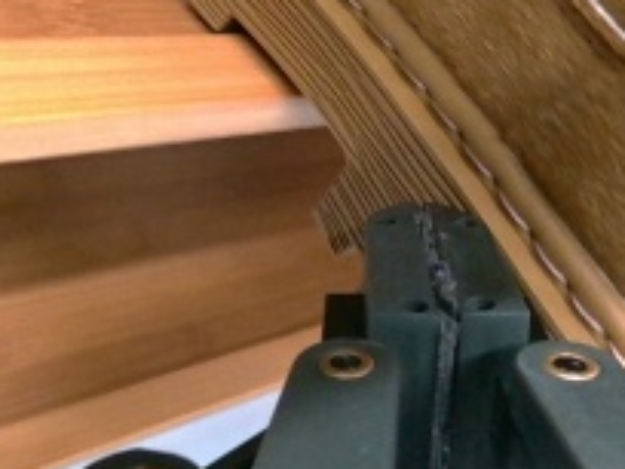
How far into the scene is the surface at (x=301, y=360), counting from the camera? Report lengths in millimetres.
75 mm.
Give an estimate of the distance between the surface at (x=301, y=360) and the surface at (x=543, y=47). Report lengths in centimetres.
8.2 cm.
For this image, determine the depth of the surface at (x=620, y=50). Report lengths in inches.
4.5 in.
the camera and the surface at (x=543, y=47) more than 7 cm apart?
Yes.
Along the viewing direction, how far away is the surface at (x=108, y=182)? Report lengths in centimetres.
34.4 cm.
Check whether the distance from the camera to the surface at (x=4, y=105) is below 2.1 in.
No.
